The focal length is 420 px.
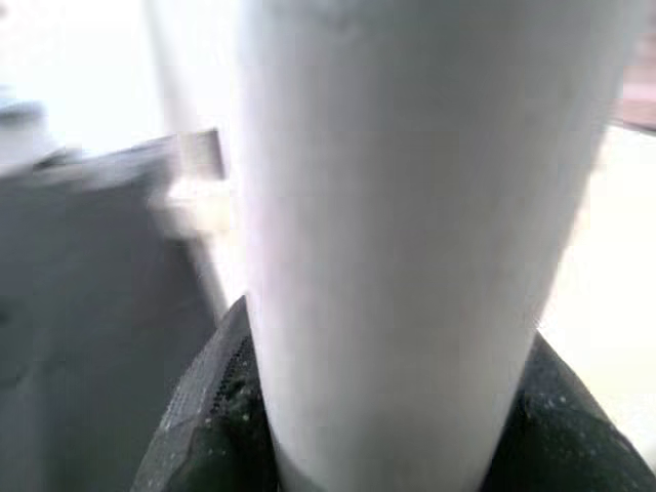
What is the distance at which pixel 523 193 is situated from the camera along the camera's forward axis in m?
0.05

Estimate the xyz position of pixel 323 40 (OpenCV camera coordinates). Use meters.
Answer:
(-0.001, -0.022, 0.044)

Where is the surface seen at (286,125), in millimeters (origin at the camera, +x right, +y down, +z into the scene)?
(-5, -14, 50)

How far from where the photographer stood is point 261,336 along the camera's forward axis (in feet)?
0.18

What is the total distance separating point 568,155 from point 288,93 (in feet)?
0.11

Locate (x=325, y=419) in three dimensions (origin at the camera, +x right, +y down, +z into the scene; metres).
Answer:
(0.000, 0.023, 0.054)

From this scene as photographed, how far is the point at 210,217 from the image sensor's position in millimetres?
347

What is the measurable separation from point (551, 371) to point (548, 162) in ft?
0.11

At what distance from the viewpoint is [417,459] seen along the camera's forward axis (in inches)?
2.17

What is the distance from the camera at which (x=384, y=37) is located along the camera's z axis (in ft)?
0.14

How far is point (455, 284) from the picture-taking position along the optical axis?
5.2 centimetres

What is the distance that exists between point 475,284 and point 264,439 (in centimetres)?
3.8

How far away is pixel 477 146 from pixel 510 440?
0.04 meters

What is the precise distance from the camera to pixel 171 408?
0.06m

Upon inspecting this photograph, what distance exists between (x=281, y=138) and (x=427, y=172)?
18mm

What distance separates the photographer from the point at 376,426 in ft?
0.17

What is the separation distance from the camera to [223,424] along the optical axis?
5.8 centimetres
